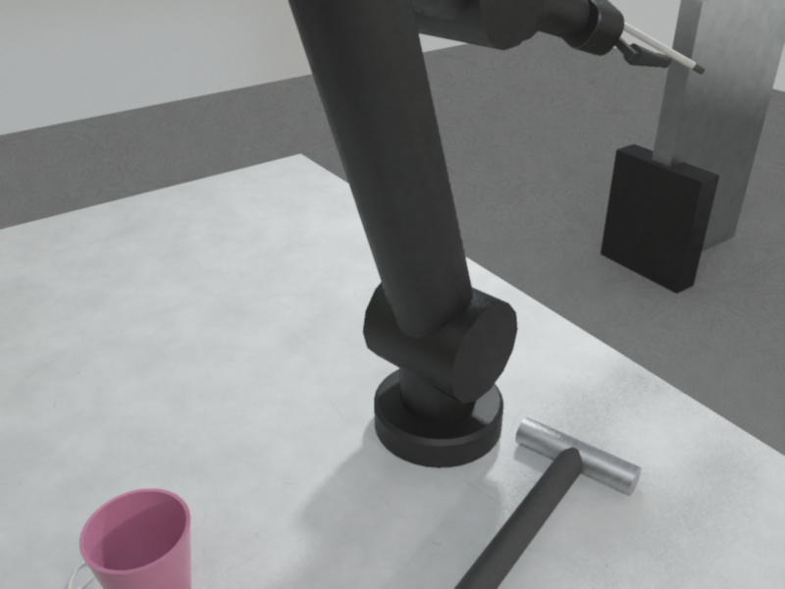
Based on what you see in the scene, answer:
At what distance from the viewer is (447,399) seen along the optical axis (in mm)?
662

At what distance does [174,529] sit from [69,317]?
42.7 cm

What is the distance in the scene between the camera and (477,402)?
0.700 metres

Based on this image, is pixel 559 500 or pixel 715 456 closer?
pixel 559 500

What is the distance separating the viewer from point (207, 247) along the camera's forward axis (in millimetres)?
1040

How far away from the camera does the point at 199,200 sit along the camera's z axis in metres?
1.172

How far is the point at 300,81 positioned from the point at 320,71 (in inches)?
186.15

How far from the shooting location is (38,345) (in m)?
0.848

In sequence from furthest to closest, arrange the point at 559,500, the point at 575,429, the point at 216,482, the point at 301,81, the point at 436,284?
the point at 301,81
the point at 575,429
the point at 216,482
the point at 559,500
the point at 436,284

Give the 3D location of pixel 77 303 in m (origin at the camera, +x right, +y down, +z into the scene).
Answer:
(-0.391, 0.012, 0.921)

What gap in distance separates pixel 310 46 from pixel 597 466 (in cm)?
42.5

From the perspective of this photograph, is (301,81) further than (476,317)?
Yes

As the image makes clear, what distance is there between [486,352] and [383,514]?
163mm

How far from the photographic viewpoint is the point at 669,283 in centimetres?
268.3

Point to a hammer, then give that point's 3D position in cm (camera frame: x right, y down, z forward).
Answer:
(546, 497), at (12.7, 16.7, 61.4)

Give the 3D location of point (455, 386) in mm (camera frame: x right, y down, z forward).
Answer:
(53, 76, 618)

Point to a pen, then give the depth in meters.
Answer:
(663, 48), 0.767 meters

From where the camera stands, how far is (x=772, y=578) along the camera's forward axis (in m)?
0.574

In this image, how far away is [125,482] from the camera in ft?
2.190
